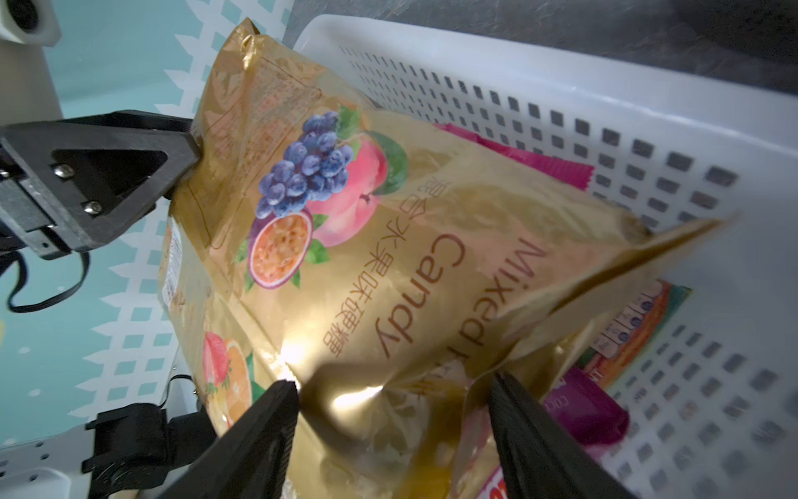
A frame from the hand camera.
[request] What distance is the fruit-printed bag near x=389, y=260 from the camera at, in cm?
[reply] Its depth is about 9.7cm.
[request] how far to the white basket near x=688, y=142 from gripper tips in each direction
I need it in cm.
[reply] That's 8.9cm right, 7.5cm up and 2.6cm forward.
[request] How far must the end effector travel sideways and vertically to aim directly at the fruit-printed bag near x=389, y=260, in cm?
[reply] It needs 0.2cm left and 3.9cm up.
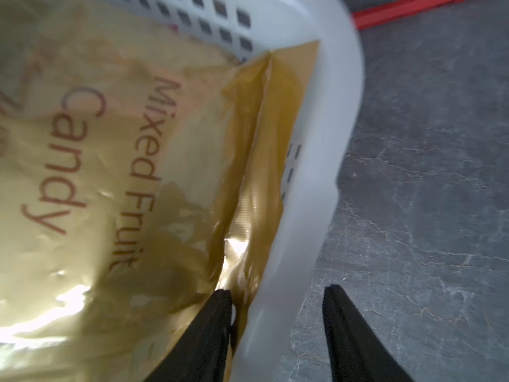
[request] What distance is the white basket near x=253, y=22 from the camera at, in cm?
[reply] Its depth is about 9.2cm.
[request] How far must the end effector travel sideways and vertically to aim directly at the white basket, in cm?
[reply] It needs 1.1cm left and 10.3cm up.
